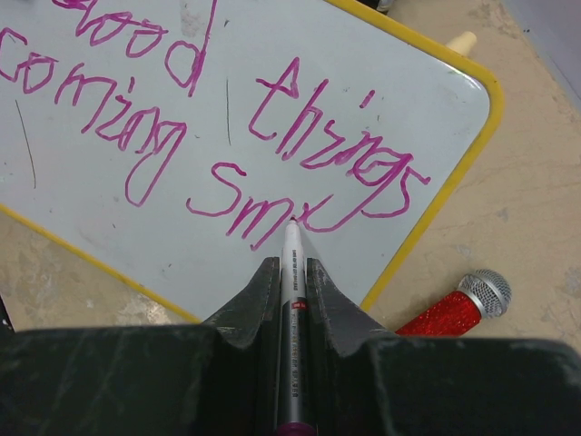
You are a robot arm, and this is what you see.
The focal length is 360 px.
In camera coordinates, the surface at x=543, y=272 has a depth of 16.1 inches.
The actual distance between the magenta marker @ x=292, y=300 and the surface at x=30, y=161 is close to 8.3 inches.
The magenta marker @ x=292, y=300 sits 4.5 inches from the camera.
Of the surface at x=381, y=156 and the surface at x=491, y=264, nearest the camera position is the surface at x=381, y=156.
Of the surface at x=313, y=243 and the surface at x=406, y=279, the lower depth value goes to the surface at x=313, y=243.
